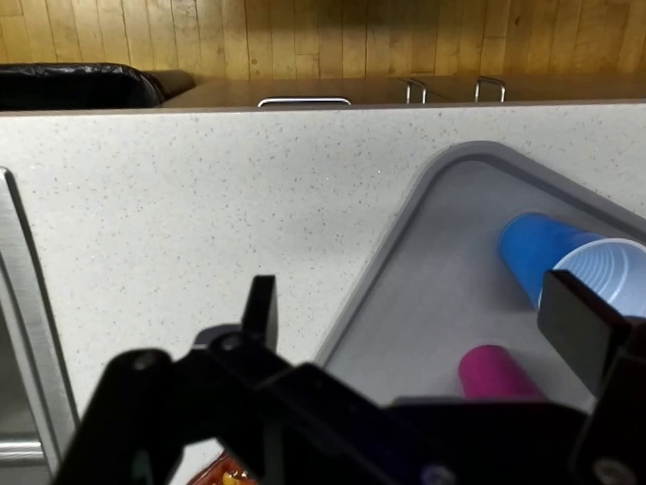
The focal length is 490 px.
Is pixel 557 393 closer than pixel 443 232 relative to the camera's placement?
No

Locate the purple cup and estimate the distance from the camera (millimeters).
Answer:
(494,374), 474 millimeters

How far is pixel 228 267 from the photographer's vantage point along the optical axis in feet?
1.569

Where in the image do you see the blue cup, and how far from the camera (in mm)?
[525,246], 429 mm

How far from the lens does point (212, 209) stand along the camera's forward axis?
45.5 centimetres

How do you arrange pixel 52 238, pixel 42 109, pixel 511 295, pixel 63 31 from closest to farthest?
pixel 52 238, pixel 511 295, pixel 42 109, pixel 63 31

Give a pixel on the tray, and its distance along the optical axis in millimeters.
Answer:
[433, 289], 494 millimeters

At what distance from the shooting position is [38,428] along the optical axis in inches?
21.56

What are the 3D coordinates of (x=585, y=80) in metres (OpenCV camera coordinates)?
(0.588, -0.363, 1.106)

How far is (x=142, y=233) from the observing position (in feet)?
1.510

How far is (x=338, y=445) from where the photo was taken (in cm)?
7.8

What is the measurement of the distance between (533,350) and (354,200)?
10.17 inches

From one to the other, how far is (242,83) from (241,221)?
778 mm

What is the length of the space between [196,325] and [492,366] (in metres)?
0.299

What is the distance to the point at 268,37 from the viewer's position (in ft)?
3.964

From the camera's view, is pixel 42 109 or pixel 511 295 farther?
pixel 42 109

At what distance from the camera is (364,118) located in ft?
1.408

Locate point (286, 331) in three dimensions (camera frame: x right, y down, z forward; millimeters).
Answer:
(-38, 92, 509)

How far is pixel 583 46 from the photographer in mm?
1234

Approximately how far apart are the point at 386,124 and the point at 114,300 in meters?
0.313
